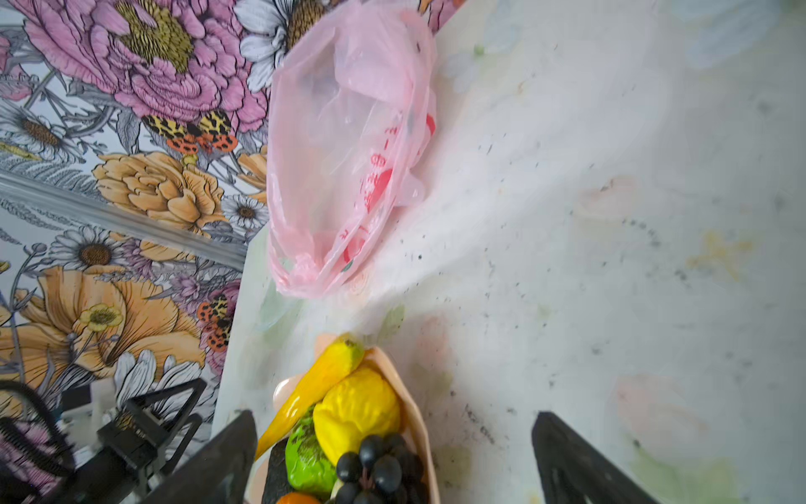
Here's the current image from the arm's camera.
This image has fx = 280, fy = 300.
### wrist camera: gripper needs up or down to point at the faint yellow cross at x=720, y=253?
up

### What's the range from the camera to the faint yellow cross at x=720, y=253? (in cm) Number only.
15.3

### Horizontally speaking, is the faint yellow cross at x=720, y=253 right of the tool tip?
yes

